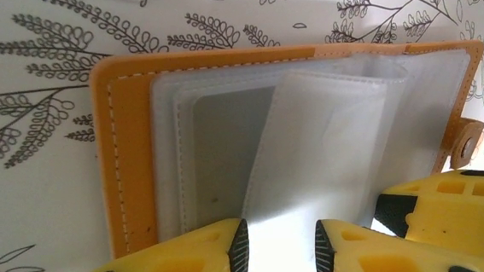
Cutting the print down the middle and keeping only the right piece, would you still have most of the tan-orange card holder @ <122, 79>?
A. no
B. yes

A

Sliding the camera sideways to centre the tan-orange card holder @ <122, 79>, which way should it move, left or right?
A. right
B. left

B

